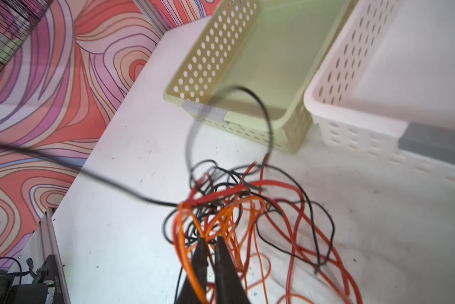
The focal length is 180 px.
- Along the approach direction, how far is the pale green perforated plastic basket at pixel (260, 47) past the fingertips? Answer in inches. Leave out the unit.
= 12.1
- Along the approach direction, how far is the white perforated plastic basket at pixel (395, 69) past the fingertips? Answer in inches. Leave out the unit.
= 5.6
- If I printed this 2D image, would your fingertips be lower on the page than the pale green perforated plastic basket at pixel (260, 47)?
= yes
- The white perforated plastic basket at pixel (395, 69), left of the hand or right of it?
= right
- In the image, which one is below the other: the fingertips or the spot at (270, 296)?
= the spot at (270, 296)
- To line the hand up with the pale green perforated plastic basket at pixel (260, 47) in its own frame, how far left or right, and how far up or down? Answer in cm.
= 10.3 right, 9.3 up
